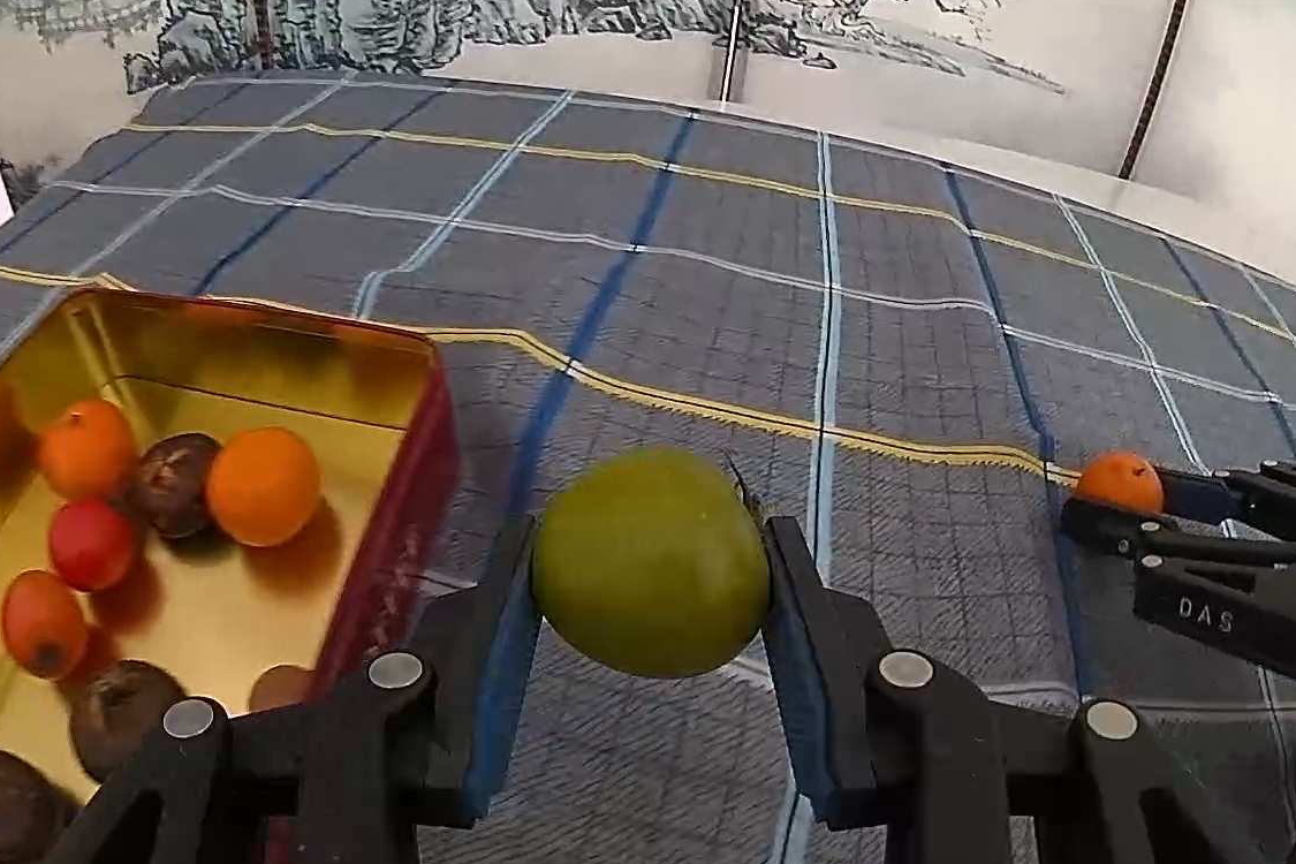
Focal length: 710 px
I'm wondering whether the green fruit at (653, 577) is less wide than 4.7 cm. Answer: Yes
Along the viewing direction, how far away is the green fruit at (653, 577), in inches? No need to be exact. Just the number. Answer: 4
